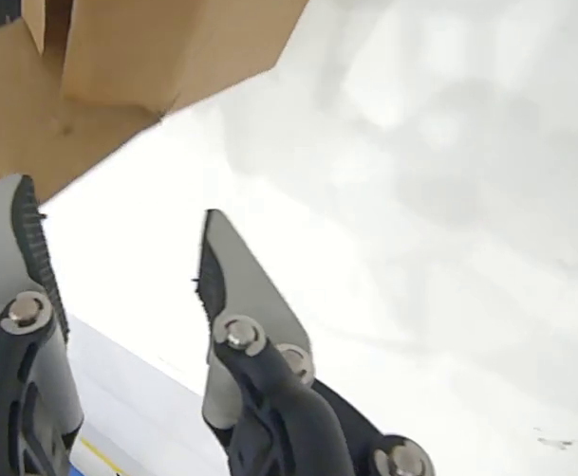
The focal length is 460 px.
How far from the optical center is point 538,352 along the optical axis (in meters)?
0.228

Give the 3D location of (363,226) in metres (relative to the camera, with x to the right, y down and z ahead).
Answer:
(0.035, -0.006, 0.237)

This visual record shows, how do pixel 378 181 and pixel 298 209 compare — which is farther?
pixel 298 209

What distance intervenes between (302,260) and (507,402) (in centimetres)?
11.6

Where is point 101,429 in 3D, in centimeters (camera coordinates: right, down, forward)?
(-106.1, 112.7, 248.7)

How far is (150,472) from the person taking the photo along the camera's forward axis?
94.17 inches

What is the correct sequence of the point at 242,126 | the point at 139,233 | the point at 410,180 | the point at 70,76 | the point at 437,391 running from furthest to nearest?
the point at 139,233
the point at 437,391
the point at 242,126
the point at 410,180
the point at 70,76

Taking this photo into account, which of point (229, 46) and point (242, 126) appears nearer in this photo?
point (229, 46)

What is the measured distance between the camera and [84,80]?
0.461ft

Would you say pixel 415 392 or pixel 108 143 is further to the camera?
pixel 415 392

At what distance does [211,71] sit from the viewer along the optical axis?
166 millimetres

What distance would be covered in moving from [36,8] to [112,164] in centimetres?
16.6

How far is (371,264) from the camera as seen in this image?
24.6cm

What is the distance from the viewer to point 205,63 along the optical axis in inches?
6.20

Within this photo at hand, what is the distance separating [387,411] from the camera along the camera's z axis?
289 mm

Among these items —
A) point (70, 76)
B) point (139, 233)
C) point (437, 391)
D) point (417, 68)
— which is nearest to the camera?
point (70, 76)

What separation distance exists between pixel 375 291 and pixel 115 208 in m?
0.190

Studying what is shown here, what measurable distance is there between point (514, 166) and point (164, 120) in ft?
0.567

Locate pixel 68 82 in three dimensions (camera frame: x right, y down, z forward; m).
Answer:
(-0.073, -0.053, 0.140)

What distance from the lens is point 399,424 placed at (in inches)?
11.42

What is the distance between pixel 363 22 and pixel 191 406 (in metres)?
1.852

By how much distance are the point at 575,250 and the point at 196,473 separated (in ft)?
7.321

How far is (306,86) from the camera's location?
215 mm
